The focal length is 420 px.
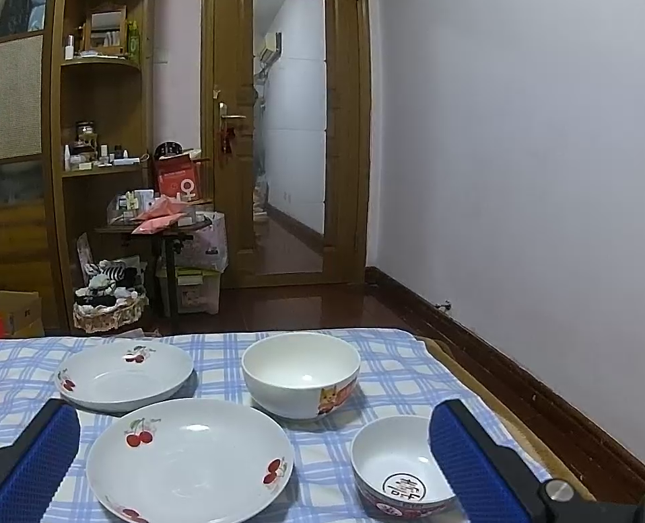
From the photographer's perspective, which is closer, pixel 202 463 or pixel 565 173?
pixel 202 463

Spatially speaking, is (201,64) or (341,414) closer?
(341,414)

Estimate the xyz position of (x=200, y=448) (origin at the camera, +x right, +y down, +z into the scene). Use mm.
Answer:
(-116, 185, 368)

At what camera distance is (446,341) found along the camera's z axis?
1694 mm

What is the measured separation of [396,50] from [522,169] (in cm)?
109.5

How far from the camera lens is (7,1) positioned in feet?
3.46

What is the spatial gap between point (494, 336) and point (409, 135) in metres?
1.06

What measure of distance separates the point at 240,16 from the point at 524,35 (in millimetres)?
1432

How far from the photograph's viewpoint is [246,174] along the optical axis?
6.879ft

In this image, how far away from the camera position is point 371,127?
2.25m

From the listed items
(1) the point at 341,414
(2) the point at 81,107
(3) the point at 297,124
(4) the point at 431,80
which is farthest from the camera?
(3) the point at 297,124

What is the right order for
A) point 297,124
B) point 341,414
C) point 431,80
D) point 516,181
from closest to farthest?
point 341,414
point 516,181
point 431,80
point 297,124

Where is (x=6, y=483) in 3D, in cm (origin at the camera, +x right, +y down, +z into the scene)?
(-6.2, 4.5, 5.7)

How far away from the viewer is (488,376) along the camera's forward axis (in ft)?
4.60

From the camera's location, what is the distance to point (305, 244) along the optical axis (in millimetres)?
2341

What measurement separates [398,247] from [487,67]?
1069mm

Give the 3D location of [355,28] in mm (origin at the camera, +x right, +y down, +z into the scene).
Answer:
(229, -1311, 2083)

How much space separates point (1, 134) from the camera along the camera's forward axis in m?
1.17

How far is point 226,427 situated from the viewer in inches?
15.62

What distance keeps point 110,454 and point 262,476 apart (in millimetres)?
150

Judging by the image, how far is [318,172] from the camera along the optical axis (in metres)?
2.25

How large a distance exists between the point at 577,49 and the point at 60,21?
1.74m

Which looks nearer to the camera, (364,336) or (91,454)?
(91,454)
